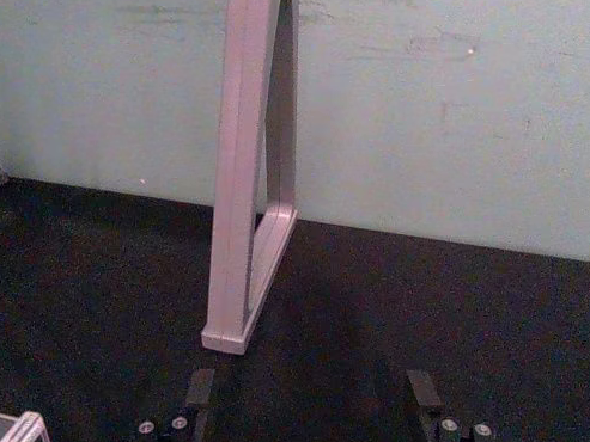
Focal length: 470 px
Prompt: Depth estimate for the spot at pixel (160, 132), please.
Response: about 41.7 centimetres

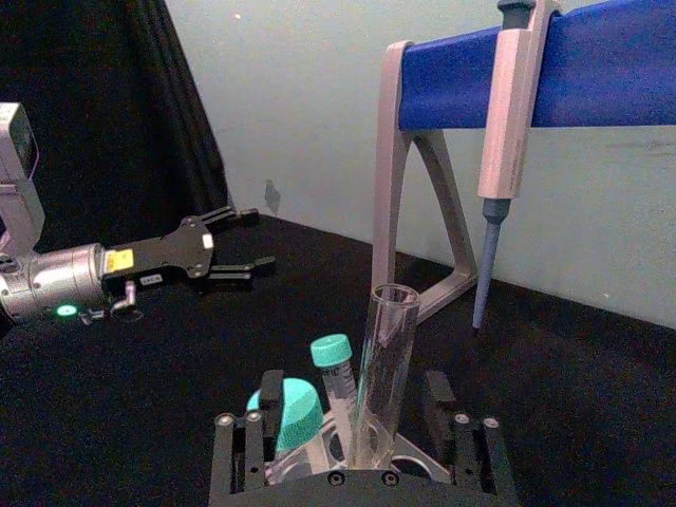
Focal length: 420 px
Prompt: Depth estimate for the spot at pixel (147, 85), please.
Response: about 90.1 centimetres

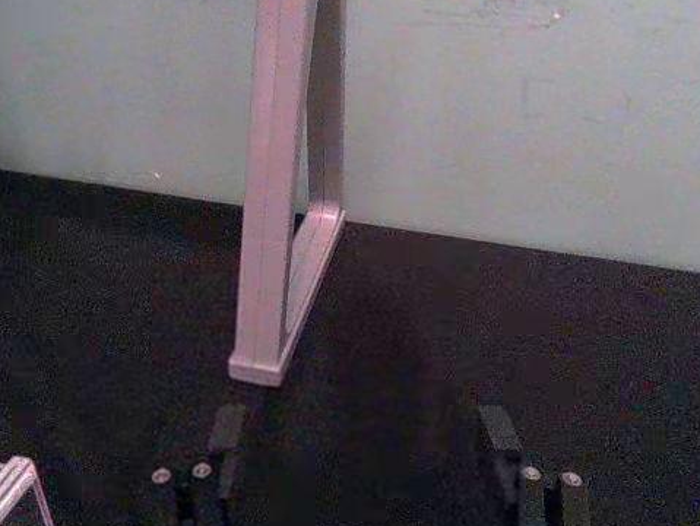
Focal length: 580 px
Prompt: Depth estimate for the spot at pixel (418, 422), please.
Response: about 25.8 centimetres

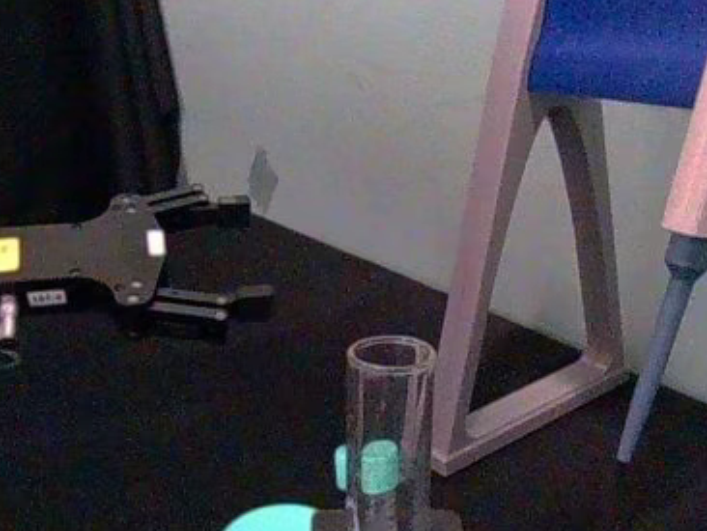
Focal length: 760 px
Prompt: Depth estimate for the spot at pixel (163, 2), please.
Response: about 95.4 centimetres

